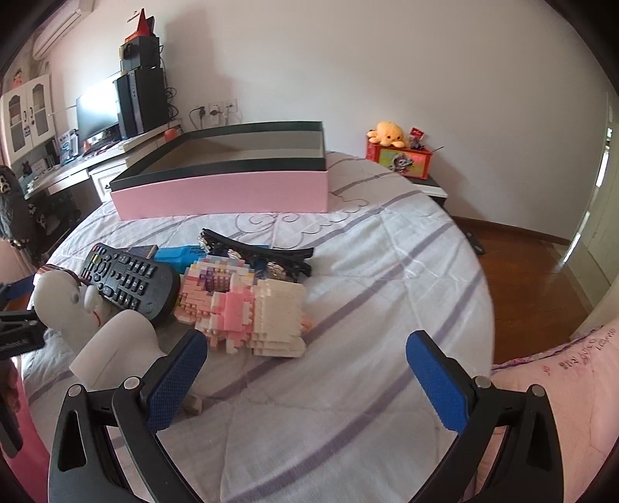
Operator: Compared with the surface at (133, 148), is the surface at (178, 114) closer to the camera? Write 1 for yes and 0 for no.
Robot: 0
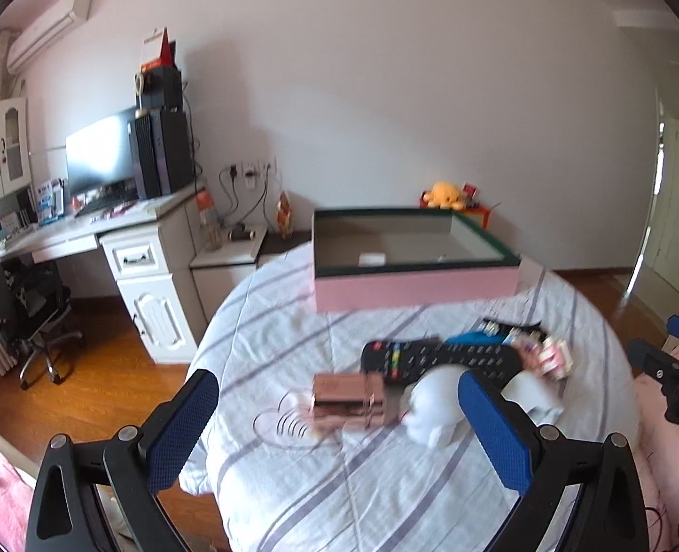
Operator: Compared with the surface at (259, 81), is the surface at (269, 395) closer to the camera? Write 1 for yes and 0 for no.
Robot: 1
